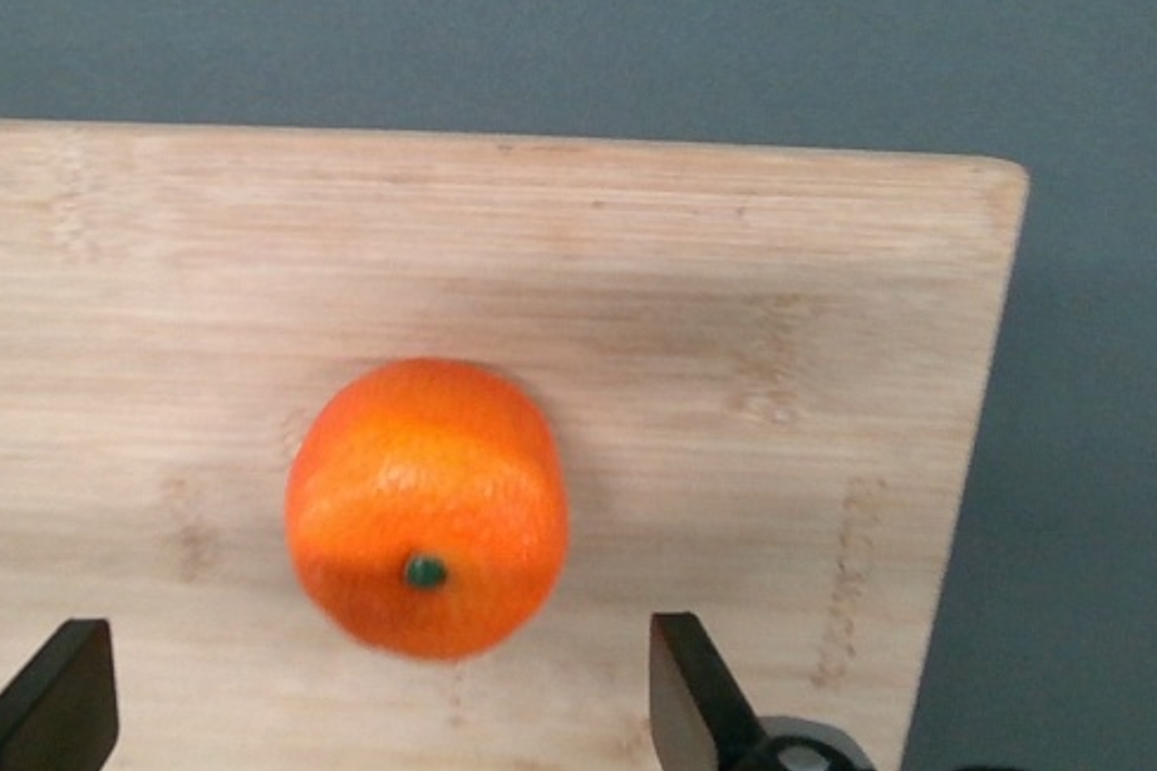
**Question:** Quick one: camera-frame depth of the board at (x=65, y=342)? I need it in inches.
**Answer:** About 9.7 in from the camera.

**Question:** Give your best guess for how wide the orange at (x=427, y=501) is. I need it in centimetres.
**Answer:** Looks like 6.2 cm.

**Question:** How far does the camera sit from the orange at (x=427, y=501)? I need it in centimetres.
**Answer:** Close to 19.5 cm.

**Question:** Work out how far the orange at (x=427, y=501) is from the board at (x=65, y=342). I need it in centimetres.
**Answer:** That's roughly 11.7 cm.

